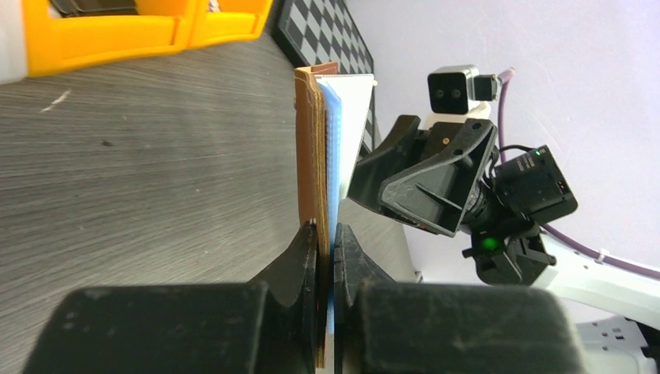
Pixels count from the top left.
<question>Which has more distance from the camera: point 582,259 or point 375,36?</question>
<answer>Point 375,36</answer>
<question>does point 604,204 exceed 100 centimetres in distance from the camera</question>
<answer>No</answer>
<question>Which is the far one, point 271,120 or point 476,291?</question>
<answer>Point 271,120</answer>
